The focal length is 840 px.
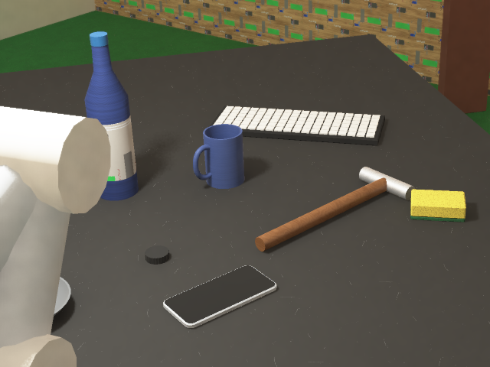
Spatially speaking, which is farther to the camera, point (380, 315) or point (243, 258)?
point (243, 258)

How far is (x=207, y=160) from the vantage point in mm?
1542

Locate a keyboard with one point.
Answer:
(304, 125)

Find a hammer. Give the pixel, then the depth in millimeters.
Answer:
(337,207), 1428 millimeters

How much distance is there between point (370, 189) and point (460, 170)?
0.696 ft

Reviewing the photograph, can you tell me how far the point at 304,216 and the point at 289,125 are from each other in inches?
15.97

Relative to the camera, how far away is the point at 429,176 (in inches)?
61.47

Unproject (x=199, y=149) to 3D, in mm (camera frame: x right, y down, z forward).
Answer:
(-82, -61, 1509)

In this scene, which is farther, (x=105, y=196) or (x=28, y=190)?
(x=105, y=196)

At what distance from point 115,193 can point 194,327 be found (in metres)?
0.423

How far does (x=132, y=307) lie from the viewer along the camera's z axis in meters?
1.228

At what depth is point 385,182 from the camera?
1.498 m

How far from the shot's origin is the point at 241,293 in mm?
1235

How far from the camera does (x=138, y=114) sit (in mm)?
1891

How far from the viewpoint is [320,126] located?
1745 mm

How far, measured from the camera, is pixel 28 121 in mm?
863

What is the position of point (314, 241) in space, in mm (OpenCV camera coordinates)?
(113, 95, 1373)

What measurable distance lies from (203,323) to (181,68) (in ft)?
3.590

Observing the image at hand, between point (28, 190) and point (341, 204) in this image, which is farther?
point (341, 204)
